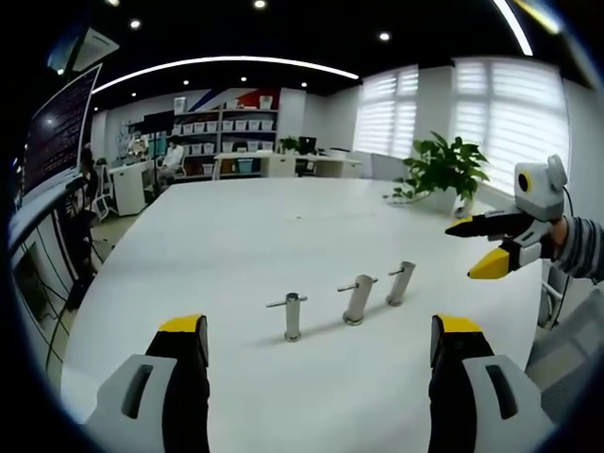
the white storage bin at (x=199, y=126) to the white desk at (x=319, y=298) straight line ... 5287 mm
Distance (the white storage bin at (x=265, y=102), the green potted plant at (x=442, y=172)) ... 4992 mm
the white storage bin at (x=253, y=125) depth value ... 4337 mm
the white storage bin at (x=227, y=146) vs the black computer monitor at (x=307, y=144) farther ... The white storage bin
